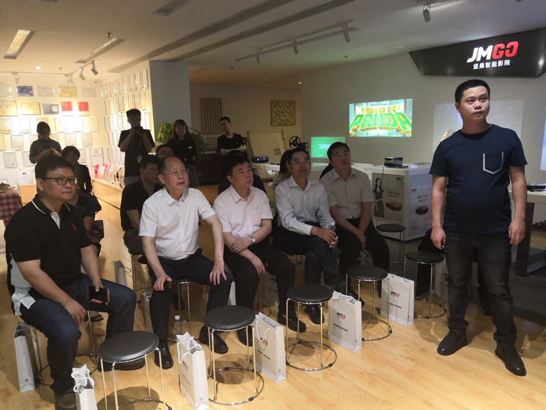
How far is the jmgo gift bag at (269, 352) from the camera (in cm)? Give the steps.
Endpoints: (268, 316), (272, 380)
Real size ≈ 40.1 cm
Apparent size = √((272 − 268)² + (380 − 316)²) = 64 px
Focal length ≈ 430 px
Distance = focal length × real size ÷ apparent size = 430 × 40.1 ÷ 64 = 269.4 cm
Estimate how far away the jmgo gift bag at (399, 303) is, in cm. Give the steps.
Endpoints: (398, 276), (396, 323)
Real size ≈ 35.7 cm
Apparent size = √((398 − 396)² + (323 − 276)²) = 47 px
Distance = focal length × real size ÷ apparent size = 430 × 35.7 ÷ 47 = 326.6 cm
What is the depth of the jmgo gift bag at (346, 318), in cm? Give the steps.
Endpoints: (344, 294), (344, 348)
Real size ≈ 37.0 cm
Apparent size = 348 − 294 = 54 px
Distance = focal length × real size ÷ apparent size = 430 × 37.0 ÷ 54 = 294.6 cm
